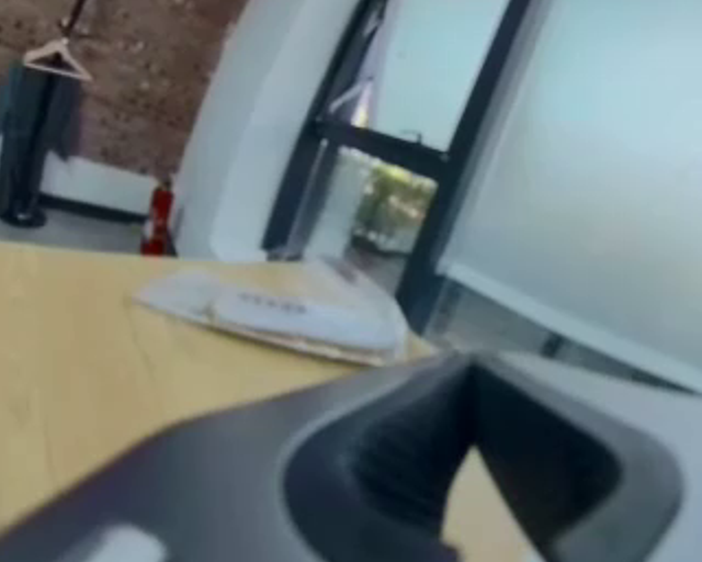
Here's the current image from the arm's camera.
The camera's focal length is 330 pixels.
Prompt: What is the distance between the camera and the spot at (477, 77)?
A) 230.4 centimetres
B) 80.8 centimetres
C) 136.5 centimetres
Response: B) 80.8 centimetres

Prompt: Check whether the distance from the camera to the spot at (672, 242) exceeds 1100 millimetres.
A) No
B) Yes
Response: A) No

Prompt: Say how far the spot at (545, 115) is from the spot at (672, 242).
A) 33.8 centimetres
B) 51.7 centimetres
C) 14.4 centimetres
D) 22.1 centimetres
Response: B) 51.7 centimetres

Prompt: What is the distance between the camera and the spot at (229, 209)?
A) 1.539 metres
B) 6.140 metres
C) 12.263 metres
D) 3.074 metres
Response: A) 1.539 metres

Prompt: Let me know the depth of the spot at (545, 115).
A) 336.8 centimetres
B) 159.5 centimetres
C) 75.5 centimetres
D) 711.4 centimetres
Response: C) 75.5 centimetres

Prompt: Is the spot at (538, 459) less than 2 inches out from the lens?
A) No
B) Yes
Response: A) No

